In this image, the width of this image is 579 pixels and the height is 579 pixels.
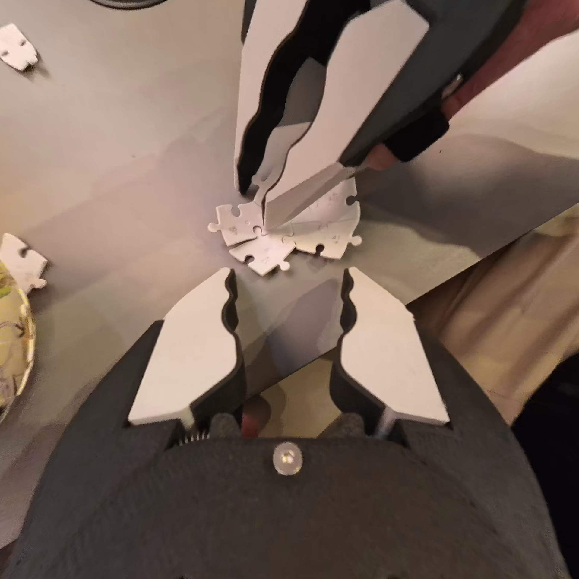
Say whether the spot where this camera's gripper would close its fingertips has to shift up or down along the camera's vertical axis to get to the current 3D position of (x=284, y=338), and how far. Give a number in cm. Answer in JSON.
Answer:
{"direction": "down", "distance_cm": 3.9}

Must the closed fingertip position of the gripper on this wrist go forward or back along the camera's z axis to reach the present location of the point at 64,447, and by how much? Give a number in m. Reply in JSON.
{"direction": "back", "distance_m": 0.089}

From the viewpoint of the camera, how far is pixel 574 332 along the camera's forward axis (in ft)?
0.500

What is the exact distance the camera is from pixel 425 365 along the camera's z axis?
73mm

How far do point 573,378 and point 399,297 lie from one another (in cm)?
9.6

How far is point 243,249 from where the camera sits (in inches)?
5.80

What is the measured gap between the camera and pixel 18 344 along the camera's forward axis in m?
0.098

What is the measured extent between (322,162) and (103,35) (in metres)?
0.205

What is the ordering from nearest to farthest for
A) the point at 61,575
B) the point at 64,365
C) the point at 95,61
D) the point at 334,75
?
1. the point at 61,575
2. the point at 334,75
3. the point at 64,365
4. the point at 95,61

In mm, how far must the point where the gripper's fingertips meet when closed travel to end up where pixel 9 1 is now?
277

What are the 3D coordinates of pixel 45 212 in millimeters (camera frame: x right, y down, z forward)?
(-148, -47, 147)

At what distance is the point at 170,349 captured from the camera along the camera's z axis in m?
0.078

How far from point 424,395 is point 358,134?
0.086 meters

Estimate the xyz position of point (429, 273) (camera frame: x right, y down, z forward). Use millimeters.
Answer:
(88, -10, 152)

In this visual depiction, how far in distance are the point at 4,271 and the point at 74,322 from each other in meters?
0.043

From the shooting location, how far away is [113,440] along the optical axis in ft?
0.181

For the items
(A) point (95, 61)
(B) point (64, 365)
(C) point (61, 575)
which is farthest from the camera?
(A) point (95, 61)

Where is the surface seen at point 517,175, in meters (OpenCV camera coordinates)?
(0.156, -0.078, 0.166)

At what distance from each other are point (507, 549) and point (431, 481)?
0.012m

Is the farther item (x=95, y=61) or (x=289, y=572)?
(x=95, y=61)

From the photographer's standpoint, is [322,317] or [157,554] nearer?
[157,554]

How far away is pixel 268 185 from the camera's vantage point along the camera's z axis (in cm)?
15.0

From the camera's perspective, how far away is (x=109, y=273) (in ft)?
0.469

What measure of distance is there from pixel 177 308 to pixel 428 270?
14.5 centimetres

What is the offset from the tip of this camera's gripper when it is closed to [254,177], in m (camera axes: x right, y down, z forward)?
(-0.021, -0.056, 0.000)

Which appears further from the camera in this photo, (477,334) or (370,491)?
(477,334)

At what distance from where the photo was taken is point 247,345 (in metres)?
0.140
